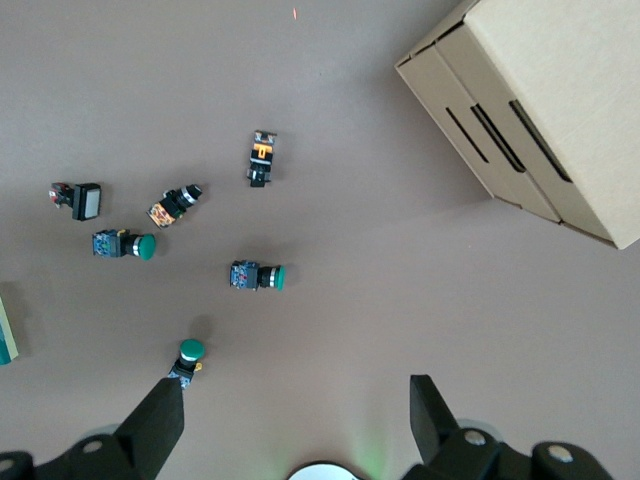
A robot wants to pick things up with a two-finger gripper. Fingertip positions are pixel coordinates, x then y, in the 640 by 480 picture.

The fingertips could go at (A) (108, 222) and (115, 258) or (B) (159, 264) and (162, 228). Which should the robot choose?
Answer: A

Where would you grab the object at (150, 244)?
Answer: [[126, 222], [127, 259]]

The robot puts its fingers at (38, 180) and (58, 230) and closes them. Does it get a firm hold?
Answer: No

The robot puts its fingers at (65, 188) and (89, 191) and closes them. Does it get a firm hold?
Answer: No

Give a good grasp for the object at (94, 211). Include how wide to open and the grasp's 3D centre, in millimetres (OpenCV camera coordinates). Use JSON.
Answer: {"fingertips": [[71, 175], [88, 225]], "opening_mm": 74, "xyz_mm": [-347, -58, 549]}

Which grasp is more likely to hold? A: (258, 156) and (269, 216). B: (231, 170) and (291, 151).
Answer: B

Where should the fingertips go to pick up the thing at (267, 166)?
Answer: [[245, 155], [279, 163]]

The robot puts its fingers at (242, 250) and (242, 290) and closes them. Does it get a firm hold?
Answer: Yes

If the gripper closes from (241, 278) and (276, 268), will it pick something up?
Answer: No

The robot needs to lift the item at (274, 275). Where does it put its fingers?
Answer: [[258, 293], [262, 252]]

